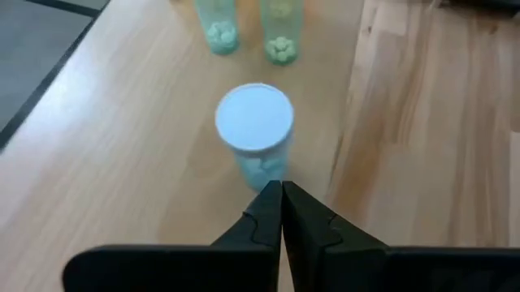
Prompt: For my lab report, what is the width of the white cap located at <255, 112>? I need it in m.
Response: 0.025 meters

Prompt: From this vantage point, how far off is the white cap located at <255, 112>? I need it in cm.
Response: 8.6 centimeters

